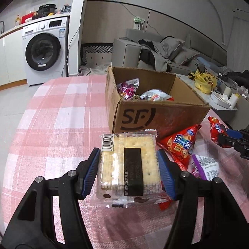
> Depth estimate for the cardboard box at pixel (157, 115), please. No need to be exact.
Maybe 22 cm.
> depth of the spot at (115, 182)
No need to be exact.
Close to 9 cm.
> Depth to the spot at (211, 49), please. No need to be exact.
It's about 222 cm away.
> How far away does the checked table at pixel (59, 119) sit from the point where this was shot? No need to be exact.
Roughly 31 cm from the viewpoint.
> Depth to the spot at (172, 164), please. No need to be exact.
The spot at (172, 164) sits about 9 cm away.
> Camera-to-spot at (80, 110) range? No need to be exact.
It's roughly 36 cm from the lens.
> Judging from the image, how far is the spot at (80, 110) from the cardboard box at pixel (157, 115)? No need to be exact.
That's roughly 25 cm.
